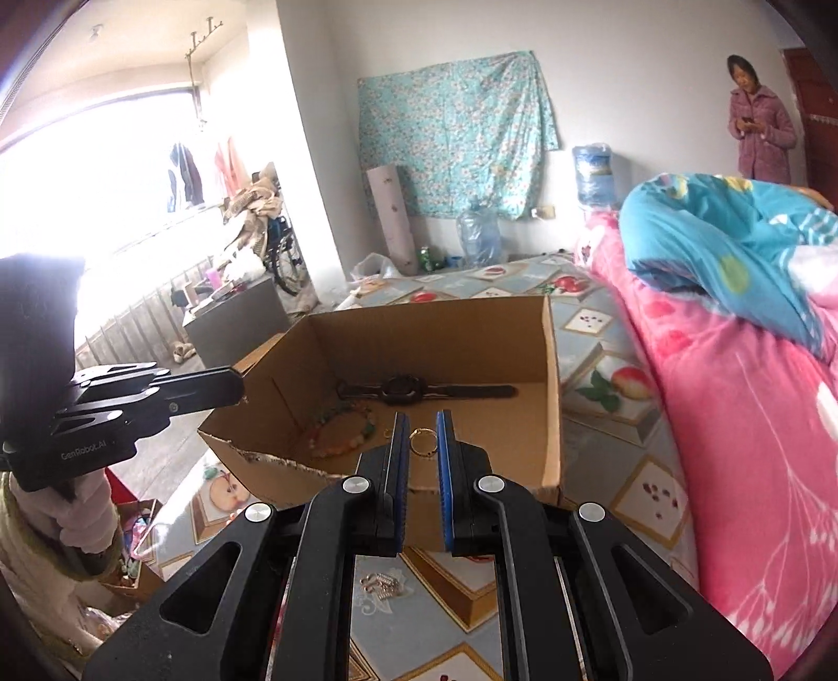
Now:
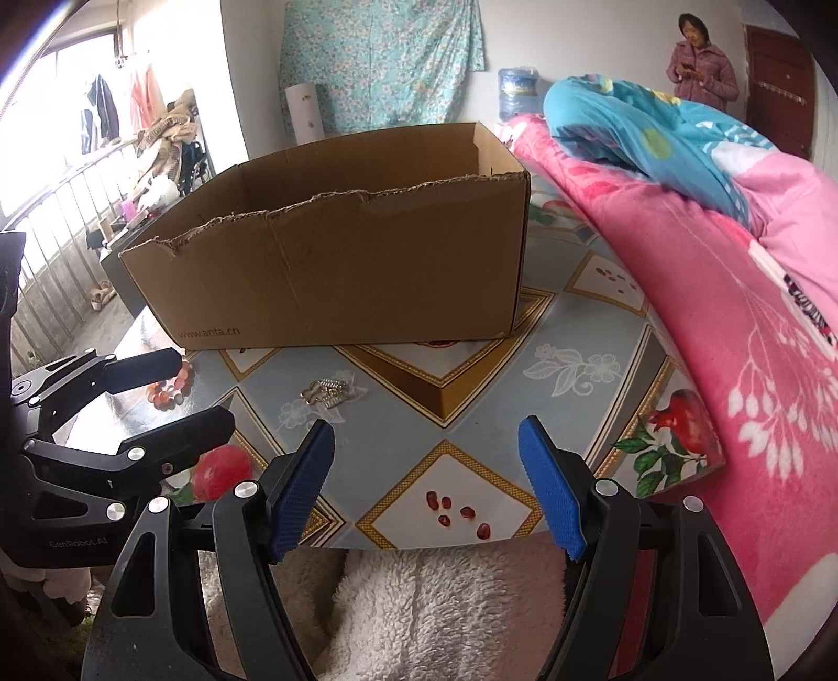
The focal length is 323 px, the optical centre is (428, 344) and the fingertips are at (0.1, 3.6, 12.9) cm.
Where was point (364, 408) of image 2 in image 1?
[408, 605]
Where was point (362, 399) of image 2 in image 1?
[408, 597]
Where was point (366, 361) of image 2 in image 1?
[417, 565]
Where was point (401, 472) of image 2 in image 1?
[426, 658]
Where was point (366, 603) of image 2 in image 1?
out of view
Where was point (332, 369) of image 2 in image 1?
[388, 565]
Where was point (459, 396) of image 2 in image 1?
[484, 610]
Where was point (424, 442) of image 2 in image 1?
[449, 641]
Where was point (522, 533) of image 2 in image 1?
out of view
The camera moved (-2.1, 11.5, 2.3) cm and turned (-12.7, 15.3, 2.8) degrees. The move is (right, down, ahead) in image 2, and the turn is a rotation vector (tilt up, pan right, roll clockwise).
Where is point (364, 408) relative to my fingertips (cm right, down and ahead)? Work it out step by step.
Same point in image 1: (408, 605)
Lens distortion: too large to triangulate
Depth ≈ 18.7 cm
Right of the camera = (x - centre x) * depth / focal length = (364 - 428) * 18.7 / 323 = -3.7 cm
Down from the camera = (y - centre y) * depth / focal length = (408 - 344) * 18.7 / 323 = 3.7 cm
From the fingertips = (right, down, depth) - fingertips = (-3.7, 3.7, 18.7) - (0.1, 3.6, 12.9) = (-3.8, 0.1, 5.8) cm
If I closed now, would that point be between the fingertips? no
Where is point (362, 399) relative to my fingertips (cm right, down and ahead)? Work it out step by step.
Same point in image 1: (408, 597)
Lens distortion: too large to triangulate
Depth ≈ 19.2 cm
Right of the camera ≈ -4.0 cm
Down from the camera ≈ 3.4 cm
From the fingertips = (right, down, depth) - fingertips = (-4.0, 3.4, 19.2) - (0.1, 3.6, 12.9) = (-4.1, -0.2, 6.3) cm
If I closed now, would that point be between the fingertips? no
